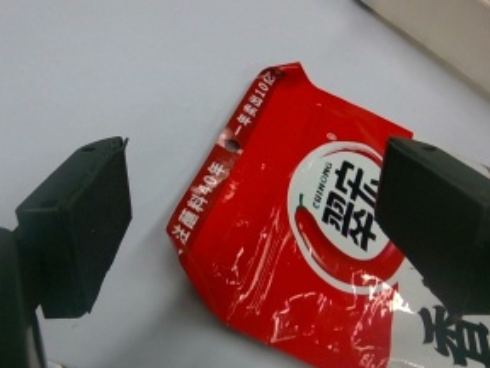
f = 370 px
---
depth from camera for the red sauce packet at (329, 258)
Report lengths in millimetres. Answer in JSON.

{"result_mm": 163}

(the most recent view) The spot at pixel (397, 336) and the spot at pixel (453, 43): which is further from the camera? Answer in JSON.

{"result": "spot at pixel (453, 43)"}

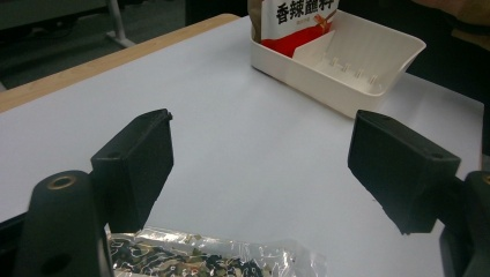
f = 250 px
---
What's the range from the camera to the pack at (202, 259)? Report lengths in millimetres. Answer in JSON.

{"result_mm": 202}

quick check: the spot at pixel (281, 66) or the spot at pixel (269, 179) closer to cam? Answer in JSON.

{"result": "spot at pixel (269, 179)"}

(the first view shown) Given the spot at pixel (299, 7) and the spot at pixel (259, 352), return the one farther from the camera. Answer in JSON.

{"result": "spot at pixel (299, 7)"}

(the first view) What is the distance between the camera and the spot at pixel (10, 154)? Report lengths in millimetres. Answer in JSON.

{"result_mm": 154}

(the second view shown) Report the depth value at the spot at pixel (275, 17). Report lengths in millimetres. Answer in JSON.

{"result_mm": 358}

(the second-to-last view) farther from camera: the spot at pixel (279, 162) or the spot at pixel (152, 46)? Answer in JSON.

{"result": "spot at pixel (152, 46)"}

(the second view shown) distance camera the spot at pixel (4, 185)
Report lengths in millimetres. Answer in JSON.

{"result_mm": 238}

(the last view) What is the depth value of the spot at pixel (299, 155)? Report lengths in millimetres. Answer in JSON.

{"result_mm": 307}

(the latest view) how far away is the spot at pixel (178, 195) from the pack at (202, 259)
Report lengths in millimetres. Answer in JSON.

{"result_mm": 72}

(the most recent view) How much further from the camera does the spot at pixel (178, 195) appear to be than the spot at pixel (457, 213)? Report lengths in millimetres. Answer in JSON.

{"result_mm": 183}

